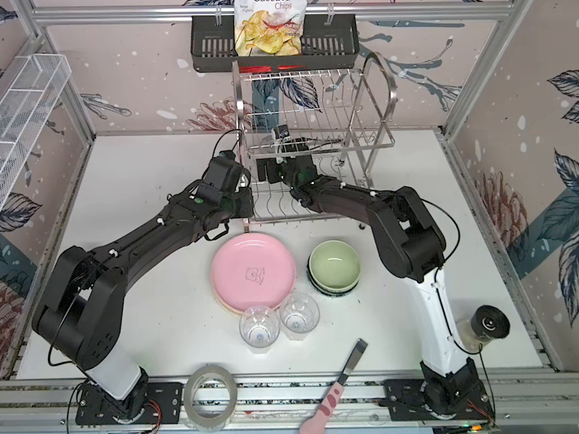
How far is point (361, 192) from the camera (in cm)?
69.3
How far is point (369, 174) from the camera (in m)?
0.929
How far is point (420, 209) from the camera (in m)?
0.628
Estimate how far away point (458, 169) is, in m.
1.191
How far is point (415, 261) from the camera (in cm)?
59.7
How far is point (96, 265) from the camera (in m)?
0.480
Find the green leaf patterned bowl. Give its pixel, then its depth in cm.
(332, 281), 87.6 cm
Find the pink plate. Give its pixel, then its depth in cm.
(251, 269), 90.8 cm
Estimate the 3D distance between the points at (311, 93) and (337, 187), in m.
0.508
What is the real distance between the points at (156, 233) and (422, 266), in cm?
42.5
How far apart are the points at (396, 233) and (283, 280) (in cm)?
36.2
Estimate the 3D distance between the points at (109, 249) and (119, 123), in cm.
84.0
